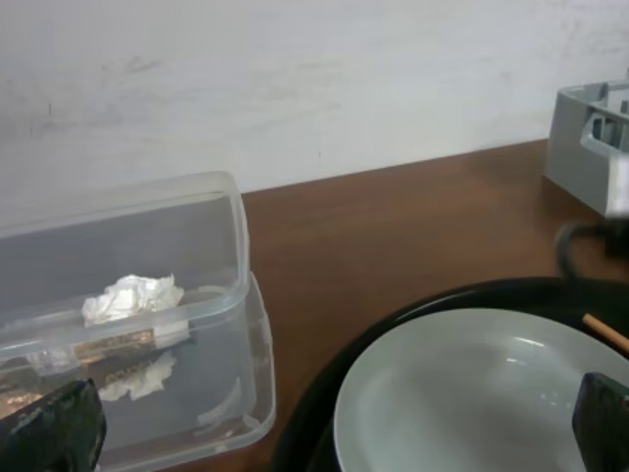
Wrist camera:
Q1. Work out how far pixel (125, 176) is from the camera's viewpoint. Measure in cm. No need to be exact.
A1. Roughly 59 centimeters.

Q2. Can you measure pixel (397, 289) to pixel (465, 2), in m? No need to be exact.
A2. Roughly 0.39 meters.

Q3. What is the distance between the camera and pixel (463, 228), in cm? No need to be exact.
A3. Roughly 50 centimeters.

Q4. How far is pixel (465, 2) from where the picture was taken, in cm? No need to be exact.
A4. Roughly 58 centimeters.

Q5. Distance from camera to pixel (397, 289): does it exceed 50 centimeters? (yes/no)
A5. No.

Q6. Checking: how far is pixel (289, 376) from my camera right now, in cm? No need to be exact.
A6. Roughly 34 centimeters.

